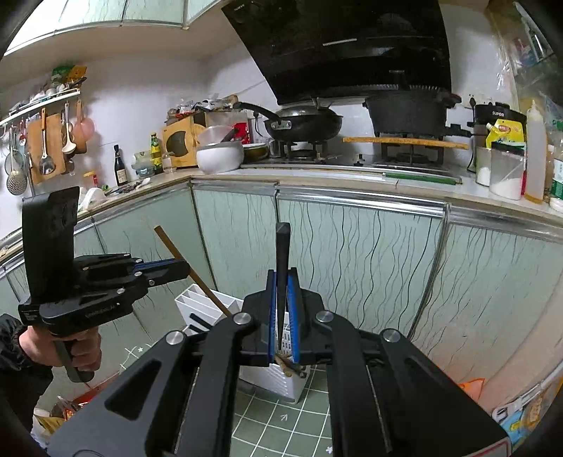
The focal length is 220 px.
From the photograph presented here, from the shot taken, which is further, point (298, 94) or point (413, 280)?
point (298, 94)

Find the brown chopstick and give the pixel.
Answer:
(206,289)

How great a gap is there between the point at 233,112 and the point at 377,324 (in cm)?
123.3

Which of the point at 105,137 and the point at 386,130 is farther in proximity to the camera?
the point at 105,137

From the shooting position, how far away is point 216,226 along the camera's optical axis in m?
0.858

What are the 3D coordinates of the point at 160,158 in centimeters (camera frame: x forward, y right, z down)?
(116.4, -74.7, -42.2)

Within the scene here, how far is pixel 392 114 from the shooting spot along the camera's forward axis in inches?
21.03

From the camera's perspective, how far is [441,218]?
36.3 cm

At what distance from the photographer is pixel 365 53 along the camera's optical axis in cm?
62.9

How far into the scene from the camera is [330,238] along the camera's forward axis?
1.838ft

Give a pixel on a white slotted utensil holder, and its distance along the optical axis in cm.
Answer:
(278, 376), 25.6 cm

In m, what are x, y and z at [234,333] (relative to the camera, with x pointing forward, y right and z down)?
(0.070, -0.016, 0.039)

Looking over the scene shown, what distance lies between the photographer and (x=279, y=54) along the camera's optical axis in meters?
0.790

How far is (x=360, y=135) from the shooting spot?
930 mm

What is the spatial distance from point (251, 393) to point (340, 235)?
0.427 metres

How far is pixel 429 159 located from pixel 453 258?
1.296 ft

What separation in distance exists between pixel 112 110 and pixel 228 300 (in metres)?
1.331

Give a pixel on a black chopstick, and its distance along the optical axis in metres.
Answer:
(281, 253), 0.105 metres

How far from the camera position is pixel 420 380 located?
4.5 cm

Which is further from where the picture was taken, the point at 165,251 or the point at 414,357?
the point at 165,251
